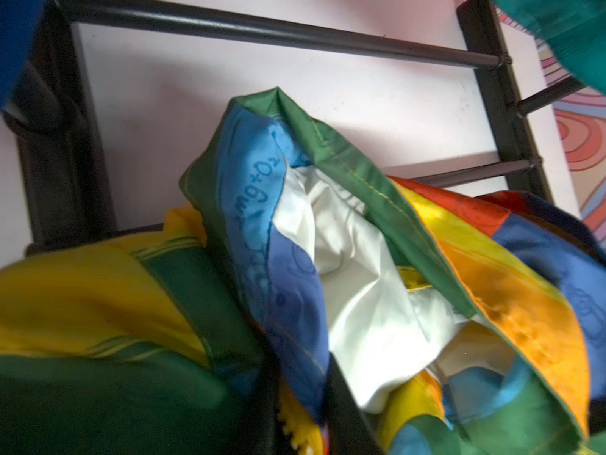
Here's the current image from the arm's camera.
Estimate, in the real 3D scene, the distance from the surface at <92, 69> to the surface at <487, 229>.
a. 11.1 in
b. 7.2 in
a
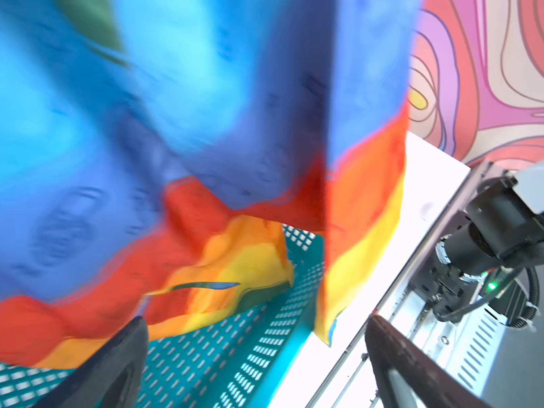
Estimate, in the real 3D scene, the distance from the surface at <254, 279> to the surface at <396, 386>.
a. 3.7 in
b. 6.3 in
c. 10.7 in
b
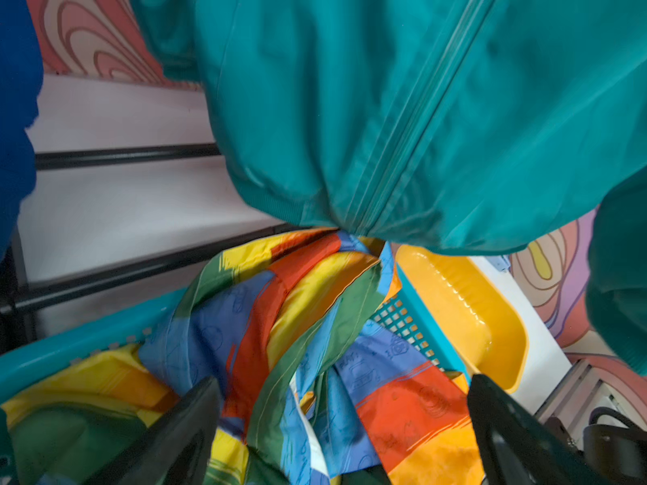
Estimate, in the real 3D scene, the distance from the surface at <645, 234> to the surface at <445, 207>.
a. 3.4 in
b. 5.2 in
b
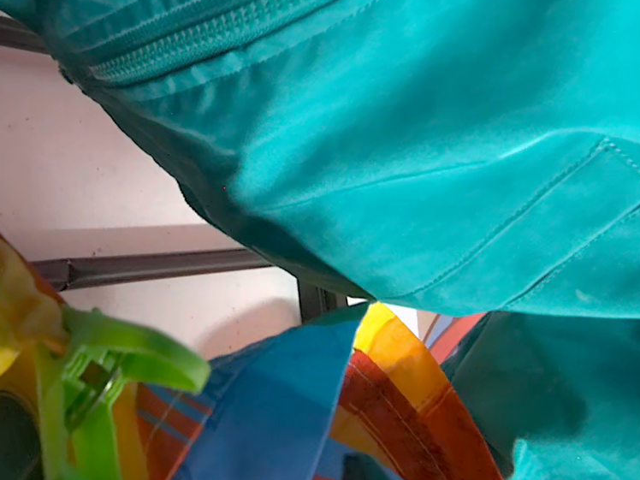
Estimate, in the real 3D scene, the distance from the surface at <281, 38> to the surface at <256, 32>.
0.3 in
